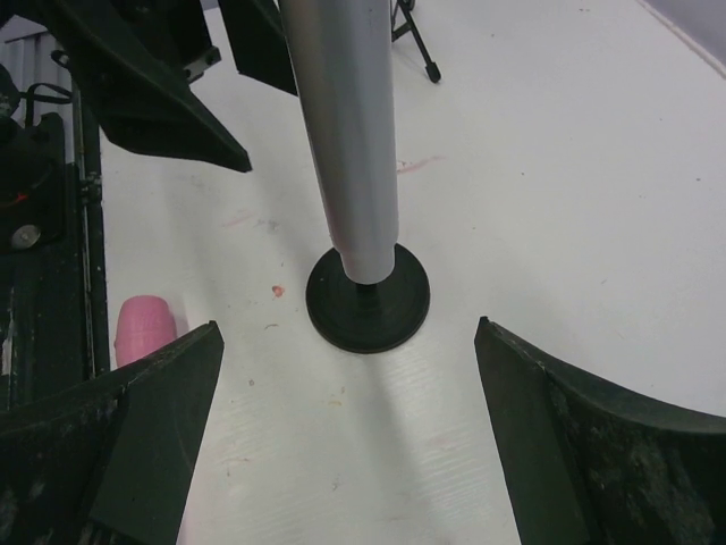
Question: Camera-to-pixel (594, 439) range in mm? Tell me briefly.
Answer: Roughly 74 mm from the viewpoint.

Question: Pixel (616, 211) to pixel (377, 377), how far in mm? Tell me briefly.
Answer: About 280 mm.

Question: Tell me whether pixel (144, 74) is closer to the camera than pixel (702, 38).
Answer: Yes

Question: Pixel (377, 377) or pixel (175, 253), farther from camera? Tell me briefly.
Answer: Pixel (175, 253), by depth.

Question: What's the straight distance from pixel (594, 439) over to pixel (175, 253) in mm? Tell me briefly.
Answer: Estimated: 433 mm.

